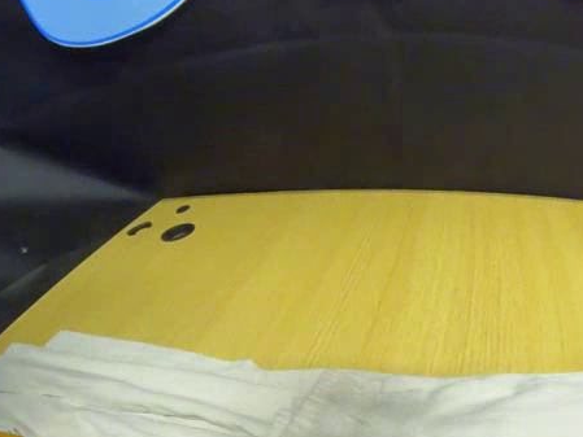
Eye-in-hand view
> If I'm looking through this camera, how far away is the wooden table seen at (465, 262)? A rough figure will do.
45 centimetres
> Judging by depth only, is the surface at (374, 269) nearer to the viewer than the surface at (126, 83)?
yes
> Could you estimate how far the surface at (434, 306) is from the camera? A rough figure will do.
39 centimetres
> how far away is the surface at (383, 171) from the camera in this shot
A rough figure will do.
64 centimetres
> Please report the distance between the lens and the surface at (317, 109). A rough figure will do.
60 centimetres
